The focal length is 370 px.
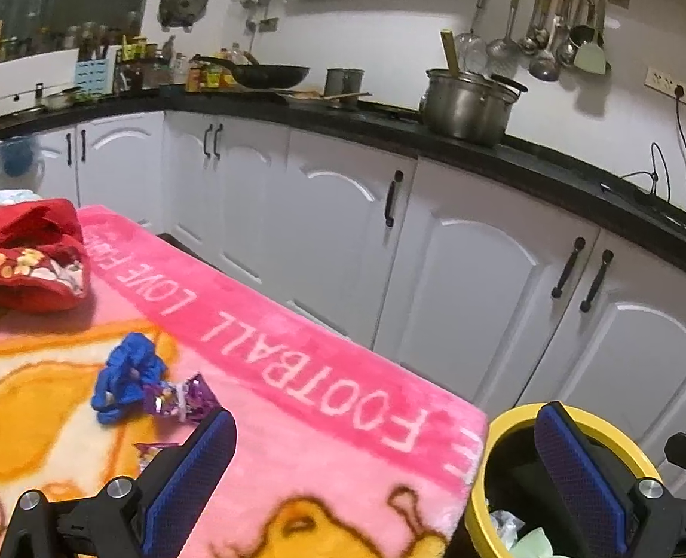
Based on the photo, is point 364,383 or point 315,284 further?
point 315,284

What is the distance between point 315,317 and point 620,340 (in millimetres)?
818

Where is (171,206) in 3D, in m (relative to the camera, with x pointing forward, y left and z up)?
(1.548, 0.794, 0.342)

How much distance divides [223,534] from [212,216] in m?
1.28

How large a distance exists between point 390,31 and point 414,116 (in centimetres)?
41.9

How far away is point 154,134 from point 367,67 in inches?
36.73

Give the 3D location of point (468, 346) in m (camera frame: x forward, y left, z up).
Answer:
(0.775, -0.279, -0.148)

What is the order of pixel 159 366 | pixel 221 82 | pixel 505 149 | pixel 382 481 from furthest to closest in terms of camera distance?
pixel 221 82, pixel 505 149, pixel 159 366, pixel 382 481

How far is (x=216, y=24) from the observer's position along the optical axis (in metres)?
1.74

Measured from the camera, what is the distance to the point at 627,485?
55 millimetres

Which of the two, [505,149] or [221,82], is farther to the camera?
[221,82]

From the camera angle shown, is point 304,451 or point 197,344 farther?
point 197,344

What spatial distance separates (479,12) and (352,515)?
1406 millimetres

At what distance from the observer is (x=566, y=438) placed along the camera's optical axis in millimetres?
79

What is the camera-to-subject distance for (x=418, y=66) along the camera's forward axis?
3.929 ft

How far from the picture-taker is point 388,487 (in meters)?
0.23

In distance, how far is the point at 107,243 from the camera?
0.49m

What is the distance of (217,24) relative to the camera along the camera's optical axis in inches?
68.74

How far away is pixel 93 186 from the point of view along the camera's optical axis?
1.24m

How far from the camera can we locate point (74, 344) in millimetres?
299

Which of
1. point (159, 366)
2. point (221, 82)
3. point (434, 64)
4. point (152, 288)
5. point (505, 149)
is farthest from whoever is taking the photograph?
point (221, 82)

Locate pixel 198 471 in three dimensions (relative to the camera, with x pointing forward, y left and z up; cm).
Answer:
(8.2, 3.9, -4.9)

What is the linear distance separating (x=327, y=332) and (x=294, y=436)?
143 mm
